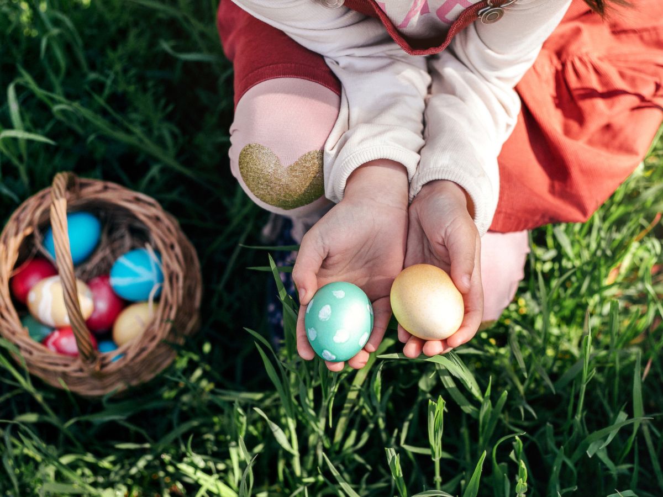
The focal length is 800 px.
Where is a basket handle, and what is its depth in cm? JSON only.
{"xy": [67, 262], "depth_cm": 60.2}
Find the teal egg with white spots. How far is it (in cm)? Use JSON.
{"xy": [338, 321], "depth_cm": 50.9}
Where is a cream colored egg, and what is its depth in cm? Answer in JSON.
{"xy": [427, 302], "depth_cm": 50.3}
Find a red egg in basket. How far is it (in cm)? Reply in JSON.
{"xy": [103, 305], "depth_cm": 70.0}
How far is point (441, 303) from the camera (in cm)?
50.6
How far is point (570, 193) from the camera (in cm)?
60.2
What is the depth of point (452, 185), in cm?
55.3
